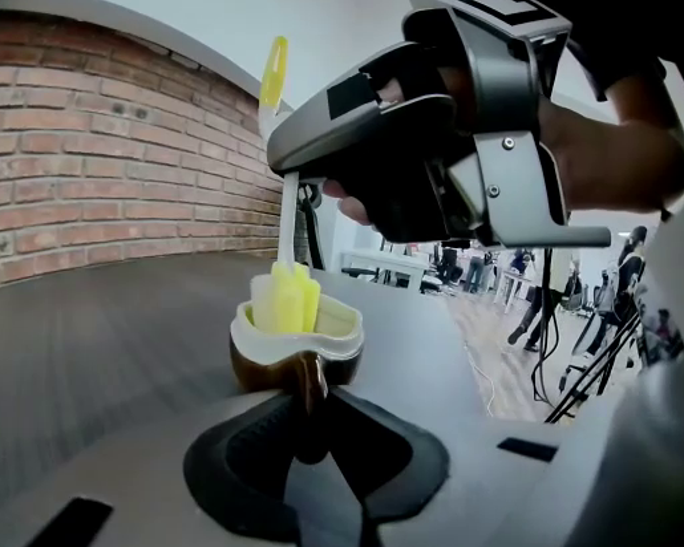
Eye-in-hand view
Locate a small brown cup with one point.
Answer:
(292, 347)
